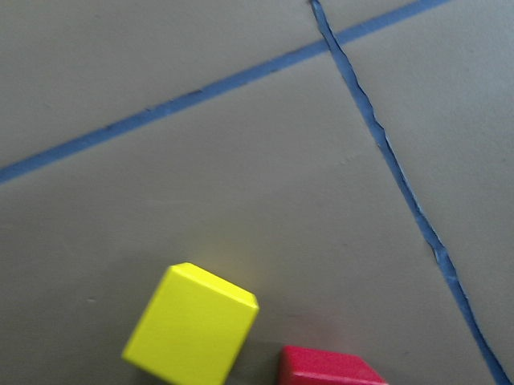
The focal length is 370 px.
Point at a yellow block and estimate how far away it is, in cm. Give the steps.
Pixel: (189, 333)
Edges: (147, 306), (238, 351)
Apparent span = √((238 - 147)² + (351 - 306)²) = 102 px
True span ≈ 5.0 cm
Depth = focal length · true span / apparent span = 370 · 5.0 / 102 = 18.1 cm
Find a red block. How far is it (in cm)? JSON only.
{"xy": [303, 366], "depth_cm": 19.3}
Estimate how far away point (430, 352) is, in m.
0.23
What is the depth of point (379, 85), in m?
0.26
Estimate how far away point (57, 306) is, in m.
0.23
